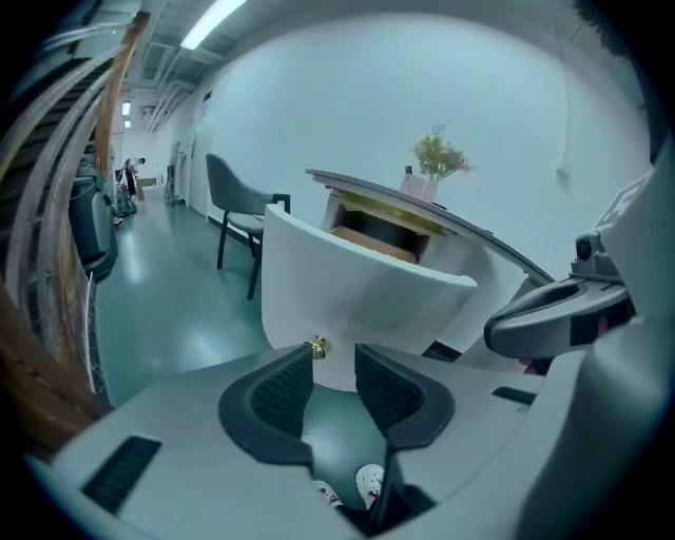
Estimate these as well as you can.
depth of the surface at (254, 348)
Answer in a sentence. I'd say 0.687 m.
What's the length of the vector from the surface at (369, 401) to the surface at (323, 232)? Tell me briefly. Best guess: 0.128 m.
Work out which of the surface at (391, 124) and the surface at (405, 257) is closer to the camera. Tell me briefly. The surface at (405, 257), I think.
Give me the depth of the surface at (369, 401). Answer in a sentence. That's 0.081 m.
For this image, determine the depth of the surface at (323, 232). Answer in a sentence. The depth is 0.132 m.
the surface at (463, 287) further than 0.24 m from cam
True or false? False.
The surface at (254, 348) is how far from the surface at (405, 257)? Tell me briefly. Roughly 0.778 m in a straight line.
what is distance of the surface at (383, 123) to the camera
Tell me briefly. Depth: 0.667 m.
